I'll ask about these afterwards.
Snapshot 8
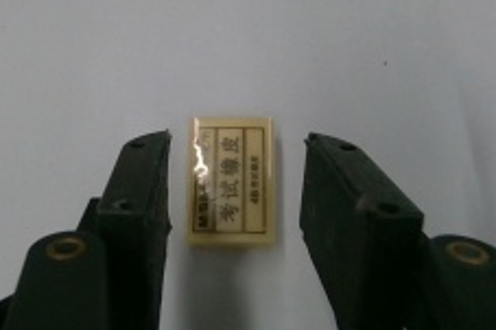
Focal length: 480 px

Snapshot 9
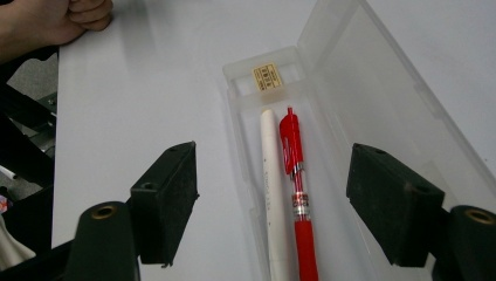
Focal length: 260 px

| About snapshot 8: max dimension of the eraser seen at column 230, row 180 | 0.032m |
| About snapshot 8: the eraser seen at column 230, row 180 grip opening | 0.022m |
